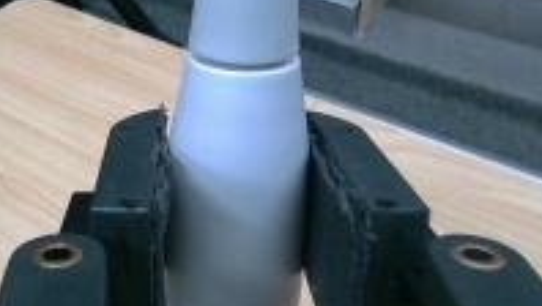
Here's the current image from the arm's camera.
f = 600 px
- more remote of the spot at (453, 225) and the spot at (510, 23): The spot at (510, 23)
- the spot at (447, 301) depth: 6.9 cm
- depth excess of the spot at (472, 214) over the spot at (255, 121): 29.4 cm
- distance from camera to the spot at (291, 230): 9.6 cm
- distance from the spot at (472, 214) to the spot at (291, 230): 30.8 cm
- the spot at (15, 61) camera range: 46.6 cm
